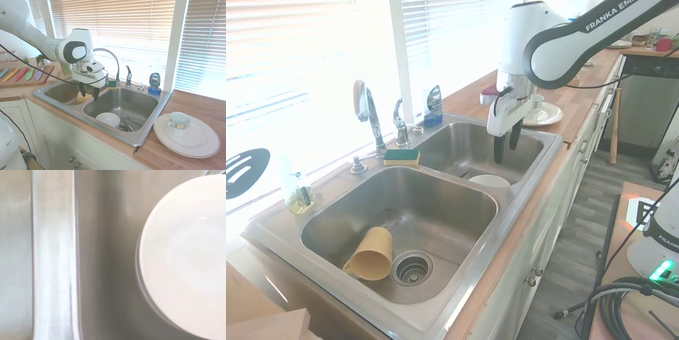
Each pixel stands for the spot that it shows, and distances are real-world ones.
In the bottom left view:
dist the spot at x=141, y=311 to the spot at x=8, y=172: 229 mm
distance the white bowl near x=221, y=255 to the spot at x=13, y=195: 250 mm
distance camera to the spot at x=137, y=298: 410 mm
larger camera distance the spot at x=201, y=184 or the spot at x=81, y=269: The spot at x=201, y=184
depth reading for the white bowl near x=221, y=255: 332 mm
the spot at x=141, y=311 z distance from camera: 410 mm
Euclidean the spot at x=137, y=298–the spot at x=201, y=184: 159 mm
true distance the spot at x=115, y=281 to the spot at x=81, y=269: 174 mm
